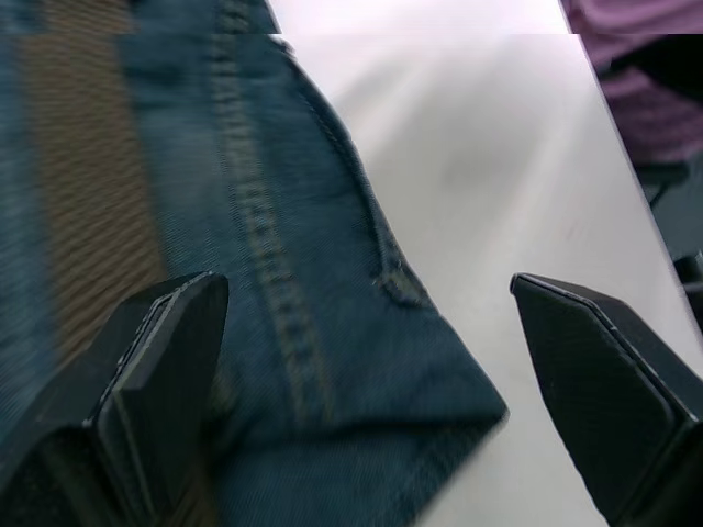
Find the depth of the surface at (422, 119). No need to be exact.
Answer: 25 cm
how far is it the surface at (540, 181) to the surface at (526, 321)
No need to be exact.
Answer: 17 cm
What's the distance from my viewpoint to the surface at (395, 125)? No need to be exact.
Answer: 24 cm
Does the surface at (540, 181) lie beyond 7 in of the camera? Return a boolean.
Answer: true
